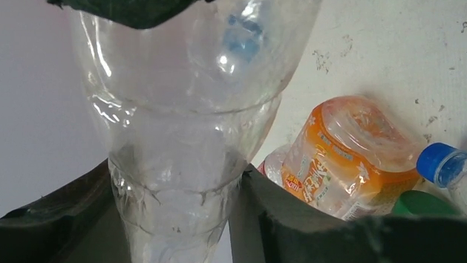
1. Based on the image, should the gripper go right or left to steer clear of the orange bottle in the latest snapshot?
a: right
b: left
b
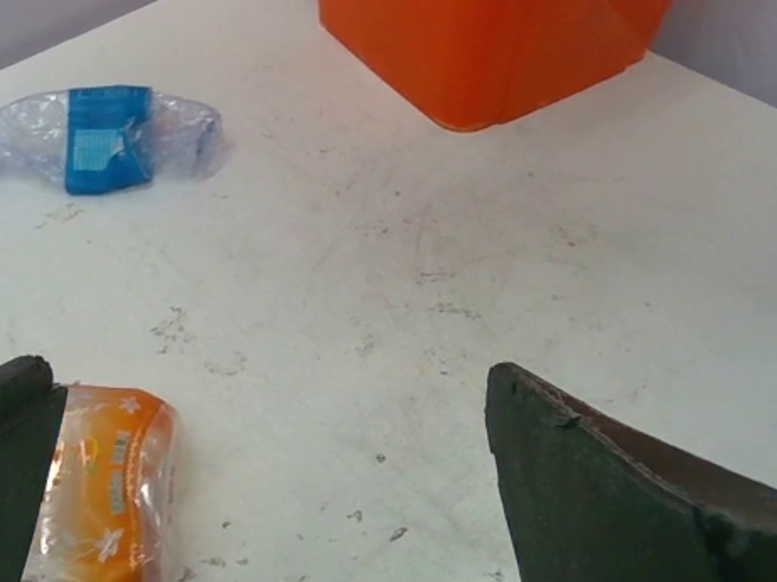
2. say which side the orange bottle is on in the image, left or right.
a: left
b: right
a
